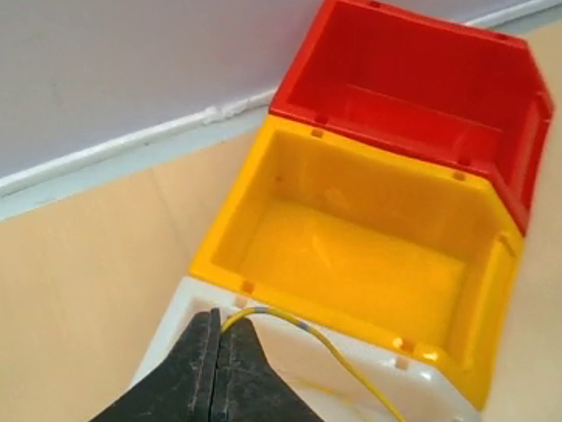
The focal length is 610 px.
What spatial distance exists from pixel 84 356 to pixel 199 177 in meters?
0.154

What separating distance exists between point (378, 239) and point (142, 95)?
20.1 cm

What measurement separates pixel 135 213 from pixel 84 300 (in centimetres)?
7.4

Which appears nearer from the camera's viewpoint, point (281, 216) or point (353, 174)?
point (353, 174)

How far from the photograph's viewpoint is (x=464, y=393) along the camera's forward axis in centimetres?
32.6

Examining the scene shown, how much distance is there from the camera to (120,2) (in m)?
0.381

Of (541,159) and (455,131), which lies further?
(455,131)

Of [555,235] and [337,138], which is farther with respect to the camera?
[555,235]

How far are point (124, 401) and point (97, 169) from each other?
399 mm

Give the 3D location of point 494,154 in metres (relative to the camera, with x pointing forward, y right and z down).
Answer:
(0.466, 0.159, -0.041)

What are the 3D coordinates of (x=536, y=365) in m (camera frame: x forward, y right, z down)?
(0.386, 0.162, 0.098)

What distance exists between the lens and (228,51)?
1.495 ft

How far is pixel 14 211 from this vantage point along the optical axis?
1.451 feet

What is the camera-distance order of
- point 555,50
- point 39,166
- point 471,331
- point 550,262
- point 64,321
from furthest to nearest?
point 555,50
point 39,166
point 550,262
point 64,321
point 471,331

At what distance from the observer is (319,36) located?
422 mm

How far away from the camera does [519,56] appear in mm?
431

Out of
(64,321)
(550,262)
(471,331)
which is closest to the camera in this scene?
(471,331)

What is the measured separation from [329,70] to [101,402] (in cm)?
28.4

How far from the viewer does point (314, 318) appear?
0.318m

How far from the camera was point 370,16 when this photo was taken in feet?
1.453

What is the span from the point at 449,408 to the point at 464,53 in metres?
0.251

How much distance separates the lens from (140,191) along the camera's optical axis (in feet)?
1.464

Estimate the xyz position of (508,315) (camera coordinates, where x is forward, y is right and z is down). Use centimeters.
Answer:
(40.3, 15.0, 7.0)
